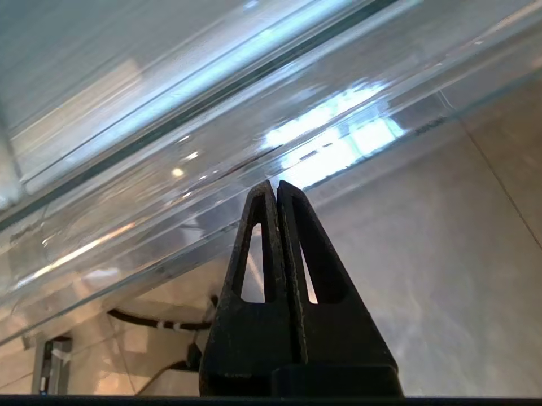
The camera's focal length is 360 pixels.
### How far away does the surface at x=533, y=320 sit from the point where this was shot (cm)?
84.7 cm.

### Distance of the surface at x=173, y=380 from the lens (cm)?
82.6 cm.

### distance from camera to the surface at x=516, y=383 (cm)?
85.5 cm.

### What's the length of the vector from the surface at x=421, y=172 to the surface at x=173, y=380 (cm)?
77.3 cm.

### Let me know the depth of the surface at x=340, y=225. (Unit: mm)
952 mm.

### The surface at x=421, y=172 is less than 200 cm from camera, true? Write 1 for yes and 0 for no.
1

